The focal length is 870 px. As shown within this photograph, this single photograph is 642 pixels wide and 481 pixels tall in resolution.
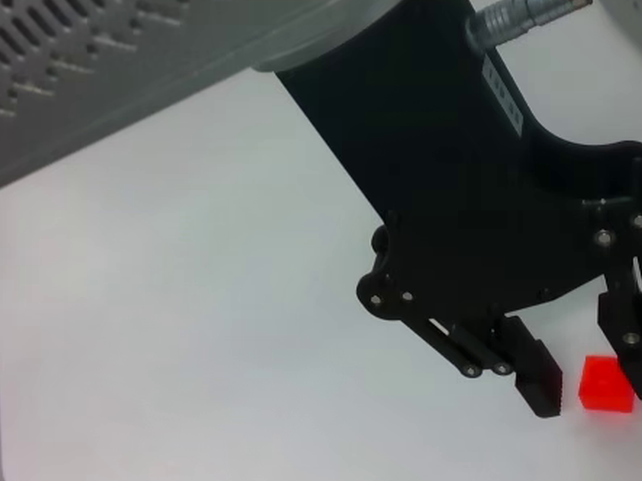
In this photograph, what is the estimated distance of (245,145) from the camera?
1.557ft

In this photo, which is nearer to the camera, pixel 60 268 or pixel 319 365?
pixel 319 365

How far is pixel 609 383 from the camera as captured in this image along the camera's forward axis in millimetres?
280

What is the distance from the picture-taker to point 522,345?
248 millimetres

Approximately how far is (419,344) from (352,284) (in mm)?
49

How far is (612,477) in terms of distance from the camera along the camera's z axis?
0.270m

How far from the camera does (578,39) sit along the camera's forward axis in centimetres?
40.2

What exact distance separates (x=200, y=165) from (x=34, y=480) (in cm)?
18.1

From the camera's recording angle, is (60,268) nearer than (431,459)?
No

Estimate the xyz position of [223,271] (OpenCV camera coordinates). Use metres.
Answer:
(-0.046, 0.015, 0.418)

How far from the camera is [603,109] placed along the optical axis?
36.8 centimetres

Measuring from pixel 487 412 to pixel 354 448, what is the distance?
51 millimetres

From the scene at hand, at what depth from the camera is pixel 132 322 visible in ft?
1.396

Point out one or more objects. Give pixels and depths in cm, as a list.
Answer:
- block (606,387): 28.0 cm

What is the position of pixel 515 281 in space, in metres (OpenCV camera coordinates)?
(0.047, 0.010, 0.212)

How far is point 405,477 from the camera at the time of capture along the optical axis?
304mm

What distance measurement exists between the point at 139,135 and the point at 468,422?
304mm

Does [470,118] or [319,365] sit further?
[319,365]
